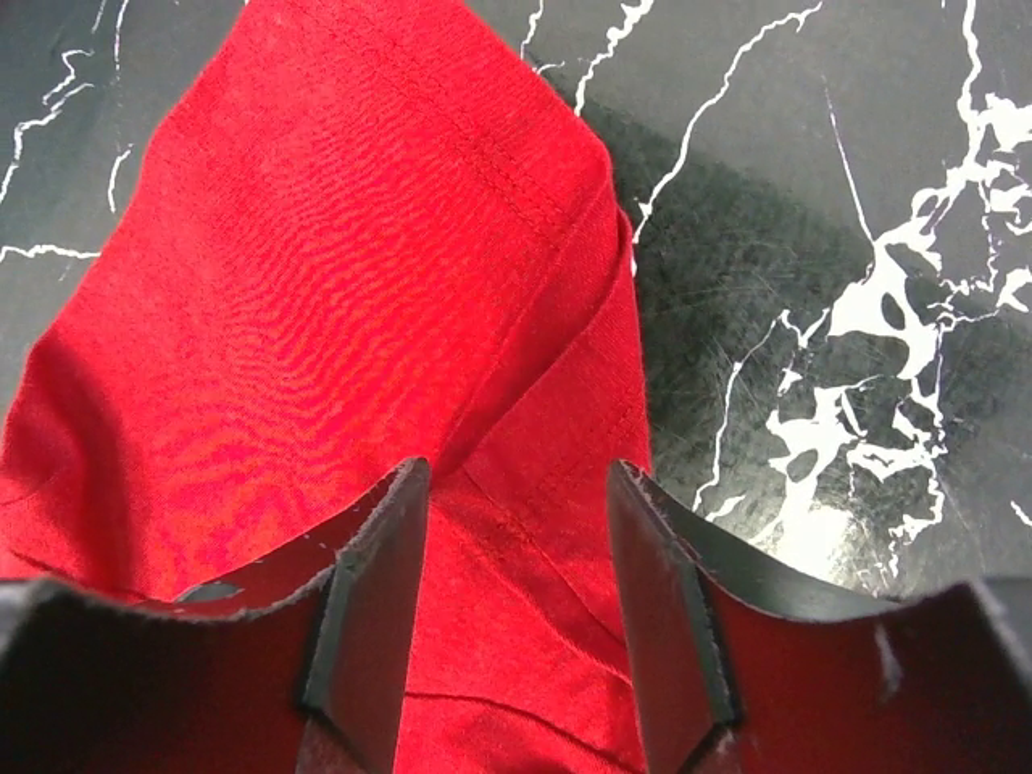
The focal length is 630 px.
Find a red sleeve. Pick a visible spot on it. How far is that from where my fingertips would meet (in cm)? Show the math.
Where the fingertips would meet: at (515, 476), depth ≈ 14.9 cm
Red sleeve: at (371, 242), depth ≈ 15.4 cm
Forward = object depth - fingertip depth = 15.4 - 14.9 = 0.5 cm
Right of the fingertips ≈ -3.5 cm
Down from the fingertips ≈ -5.6 cm
Distance = √(forward² + right² + down²) = √(0.5² + (-3.5)² + (-5.6)²) = 6.6 cm
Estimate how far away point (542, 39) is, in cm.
14.5
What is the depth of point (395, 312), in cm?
15.6
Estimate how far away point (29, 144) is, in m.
0.156
